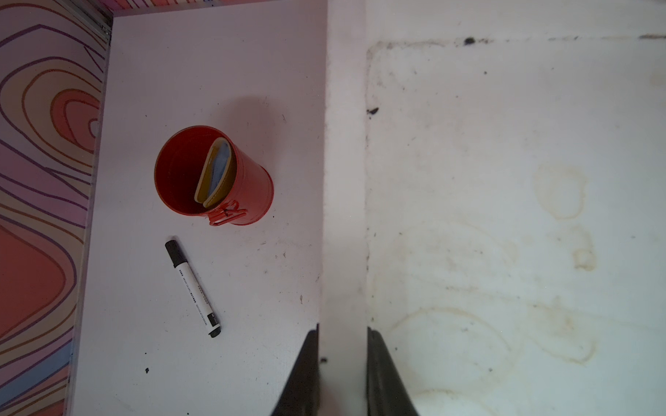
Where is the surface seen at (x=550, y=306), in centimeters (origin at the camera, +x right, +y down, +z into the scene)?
(10.2, 4.3, 11.2)

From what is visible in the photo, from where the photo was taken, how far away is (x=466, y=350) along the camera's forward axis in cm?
11.5

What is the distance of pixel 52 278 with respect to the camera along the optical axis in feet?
1.28

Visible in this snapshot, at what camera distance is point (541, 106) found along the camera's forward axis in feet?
0.40

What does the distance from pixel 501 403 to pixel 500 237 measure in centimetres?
7.1

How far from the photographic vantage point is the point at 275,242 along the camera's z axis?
1.182ft

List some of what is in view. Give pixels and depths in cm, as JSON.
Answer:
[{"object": "marker", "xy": [192, 289], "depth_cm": 35.6}, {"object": "red cup", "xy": [212, 177], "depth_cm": 27.4}]

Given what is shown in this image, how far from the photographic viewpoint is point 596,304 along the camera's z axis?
11.1 cm

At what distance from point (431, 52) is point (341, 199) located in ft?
0.33

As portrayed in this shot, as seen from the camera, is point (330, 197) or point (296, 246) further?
point (296, 246)

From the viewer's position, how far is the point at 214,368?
0.34m

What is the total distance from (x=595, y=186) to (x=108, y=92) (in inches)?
24.87

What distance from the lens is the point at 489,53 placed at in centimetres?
12.8

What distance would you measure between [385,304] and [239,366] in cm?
31.1

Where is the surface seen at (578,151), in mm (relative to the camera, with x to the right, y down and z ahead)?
(123, -26, 118)

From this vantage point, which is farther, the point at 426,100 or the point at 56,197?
the point at 56,197

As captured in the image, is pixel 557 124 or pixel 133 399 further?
pixel 133 399

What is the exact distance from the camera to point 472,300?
0.12 m
